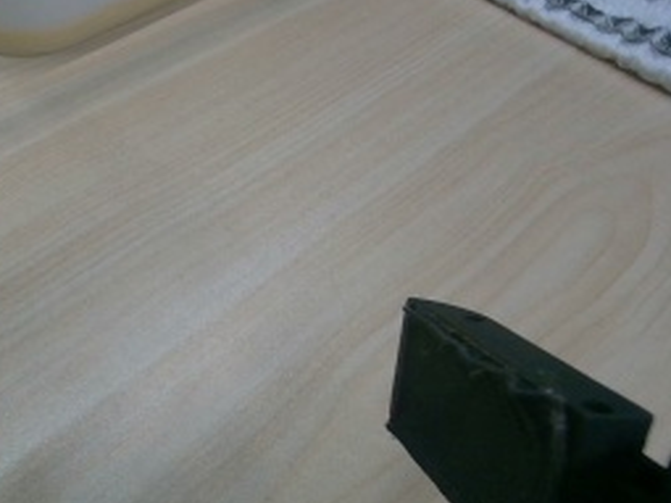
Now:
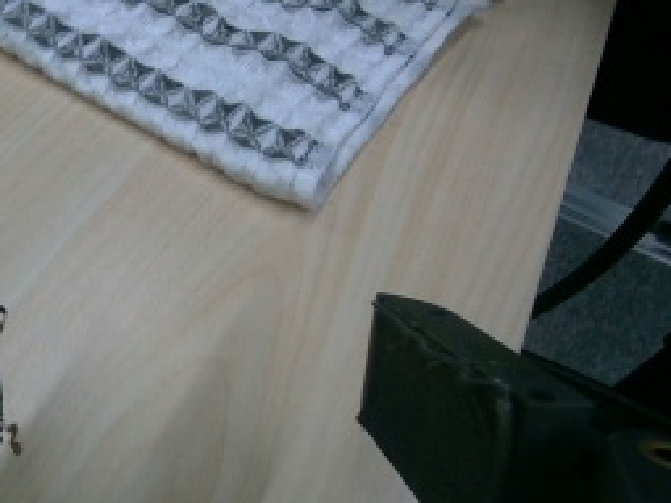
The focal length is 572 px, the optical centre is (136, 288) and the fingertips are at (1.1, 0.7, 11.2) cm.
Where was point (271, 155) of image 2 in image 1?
out of view
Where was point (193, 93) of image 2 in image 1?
[612, 19]
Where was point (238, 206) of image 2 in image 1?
[641, 101]
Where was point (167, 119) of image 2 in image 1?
[593, 32]
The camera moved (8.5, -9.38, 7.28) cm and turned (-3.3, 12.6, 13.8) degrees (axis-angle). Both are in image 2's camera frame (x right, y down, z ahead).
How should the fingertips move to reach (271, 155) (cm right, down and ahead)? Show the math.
In image 1: out of view, so can't triangulate
Depth by eye ≈ 15.9 cm
Right of the camera = (x - centre x) × depth / focal length = (271 - 136) × 15.9 / 572 = 3.8 cm
Down from the camera = (y - centre y) × depth / focal length = (155 - 288) × 15.9 / 572 = -3.7 cm
From the fingertips = (right, down, depth) - fingertips = (3.8, -3.7, 15.9) - (1.1, 0.7, 11.2) = (2.7, -4.4, 4.7) cm
Would closing now pinch that exact spot? no
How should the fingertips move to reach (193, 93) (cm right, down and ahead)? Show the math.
In image 1: (612, 19)
Lens distortion: small
Without the rotation = (612, 19) rotated by (3.3, -12.6, -13.8) degrees = (372, -67)
Shift in x = 372 - 193 = 179 px
Pixels from centre = 372 - 136 = 236 px
Depth = (focal length × move right - pixels from centre × move ahead) / shift = (572 × 8.5 - 236 × 7.28) / 179 = (4862 - 1718.08) / 179 = 3143.92 / 179 = 17.6 cm
Right of the camera = (x - centre x) × depth / focal length = (193 - 136) × 17.6 / 572 = 1.8 cm
Down from the camera = (y - centre y) × depth / focal length = (93 - 288) × 17.6 / 572 = -6.0 cm
From the fingertips = (right, down, depth) - fingertips = (1.8, -6.0, 17.6) - (1.1, 0.7, 11.2) = (0.7, -6.7, 6.4) cm
Would closing now pinch that exact spot? no
